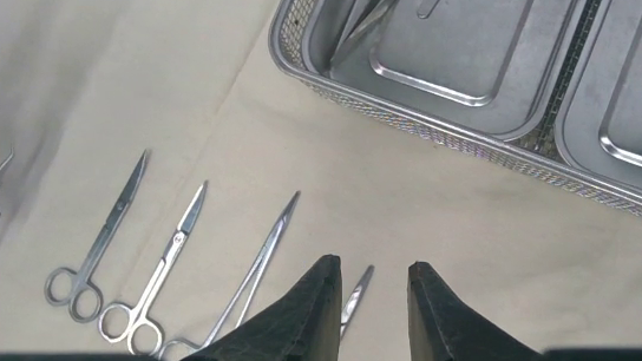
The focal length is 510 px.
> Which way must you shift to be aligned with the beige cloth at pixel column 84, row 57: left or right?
left
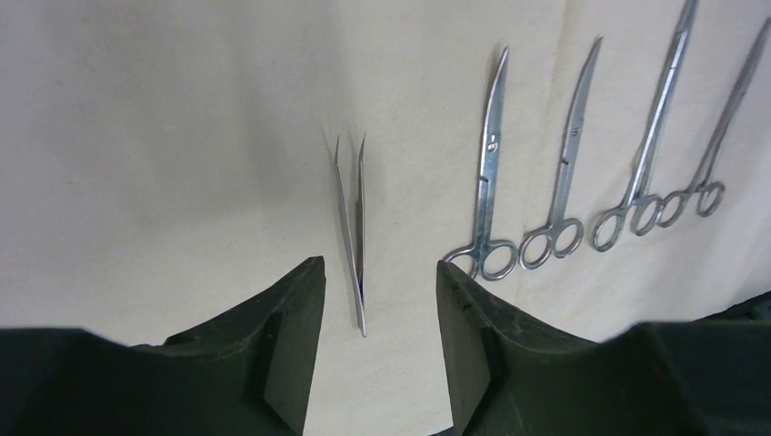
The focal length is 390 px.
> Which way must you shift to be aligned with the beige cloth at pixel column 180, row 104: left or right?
left
